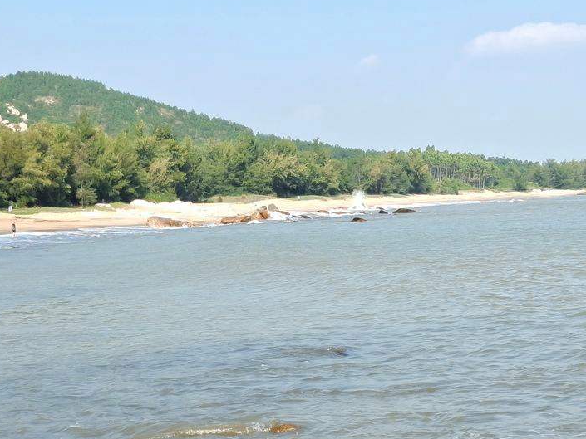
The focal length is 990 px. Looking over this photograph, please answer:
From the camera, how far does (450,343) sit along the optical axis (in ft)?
72.7

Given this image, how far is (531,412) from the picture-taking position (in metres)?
15.0

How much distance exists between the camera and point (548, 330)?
23.4m

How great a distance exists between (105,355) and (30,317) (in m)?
7.92

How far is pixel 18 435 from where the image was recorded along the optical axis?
1515cm

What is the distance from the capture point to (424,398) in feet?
54.0

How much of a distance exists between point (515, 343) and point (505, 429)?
7.88 meters

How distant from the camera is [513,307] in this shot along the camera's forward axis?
28408 mm

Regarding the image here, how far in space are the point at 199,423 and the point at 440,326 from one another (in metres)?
11.0

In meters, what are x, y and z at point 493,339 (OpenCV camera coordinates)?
(4.65, 2.77, 22.57)

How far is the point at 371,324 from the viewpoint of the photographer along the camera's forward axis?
26.0 meters

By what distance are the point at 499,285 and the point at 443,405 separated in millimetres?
19902

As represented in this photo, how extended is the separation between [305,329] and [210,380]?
7.00 meters

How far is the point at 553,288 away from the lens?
3342 centimetres

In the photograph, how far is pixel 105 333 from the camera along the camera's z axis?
2567 cm

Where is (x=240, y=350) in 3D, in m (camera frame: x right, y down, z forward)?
(-1.14, 2.96, 22.32)

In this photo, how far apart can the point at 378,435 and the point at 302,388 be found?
3761 mm

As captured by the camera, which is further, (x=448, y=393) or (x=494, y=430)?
(x=448, y=393)

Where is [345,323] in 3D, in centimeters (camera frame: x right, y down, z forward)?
(142, 278, 2636)
